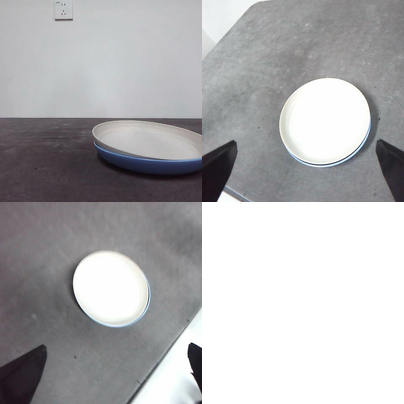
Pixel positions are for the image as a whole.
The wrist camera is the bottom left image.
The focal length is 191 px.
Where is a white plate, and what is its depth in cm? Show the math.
Location: (110, 288)
Endpoints: (73, 289), (149, 289)
Apparent size = 149 − 73 = 76 px
Actual size ≈ 20.3 cm
Depth = focal length × actual size / apparent size = 191 × 20.3 / 76 = 51.0 cm
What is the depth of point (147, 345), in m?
0.492
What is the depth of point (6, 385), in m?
0.085
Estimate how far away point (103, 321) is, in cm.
47.7
